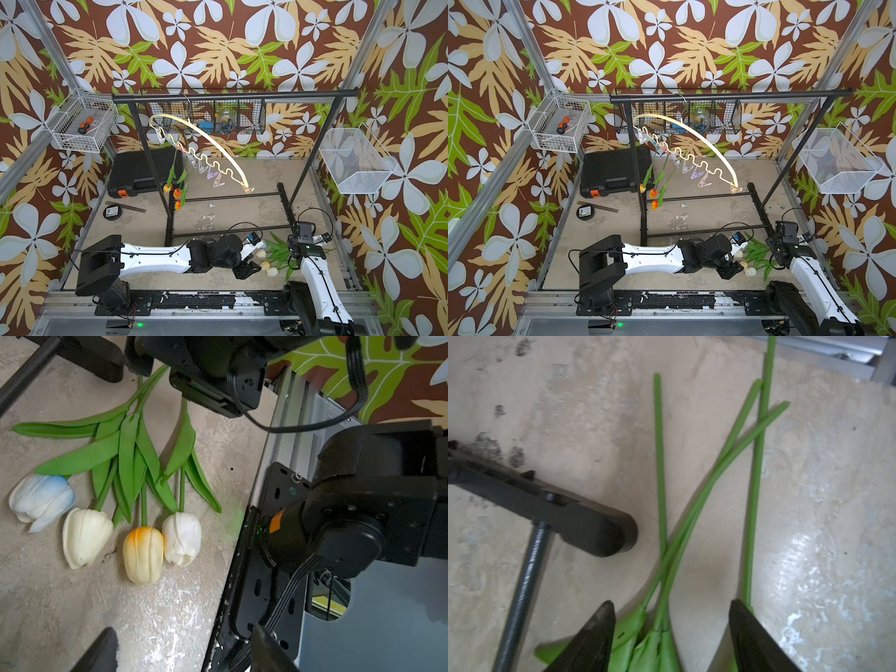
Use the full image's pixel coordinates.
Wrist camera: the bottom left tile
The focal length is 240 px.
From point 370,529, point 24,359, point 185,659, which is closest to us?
point 370,529

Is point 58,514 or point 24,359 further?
point 24,359

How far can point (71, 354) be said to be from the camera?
240 mm

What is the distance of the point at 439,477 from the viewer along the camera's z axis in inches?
6.09

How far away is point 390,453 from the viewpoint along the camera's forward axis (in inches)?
6.88

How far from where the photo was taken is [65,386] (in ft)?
0.764

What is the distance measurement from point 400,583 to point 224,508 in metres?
0.260

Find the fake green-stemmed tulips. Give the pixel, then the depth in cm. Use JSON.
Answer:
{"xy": [84, 537], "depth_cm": 16.9}

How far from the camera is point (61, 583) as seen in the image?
174 mm

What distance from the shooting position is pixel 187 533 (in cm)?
20.5

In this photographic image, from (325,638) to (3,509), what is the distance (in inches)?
12.72

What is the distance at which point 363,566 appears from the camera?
17.8 cm

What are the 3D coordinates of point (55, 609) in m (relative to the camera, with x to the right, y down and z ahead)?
(-0.127, 0.075, 0.167)

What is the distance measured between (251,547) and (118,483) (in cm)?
14.7

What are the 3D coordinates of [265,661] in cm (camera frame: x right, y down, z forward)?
(1.3, 4.8, 8.3)

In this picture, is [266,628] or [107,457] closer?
[107,457]

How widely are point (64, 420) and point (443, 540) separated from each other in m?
0.303

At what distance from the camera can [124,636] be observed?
0.184m
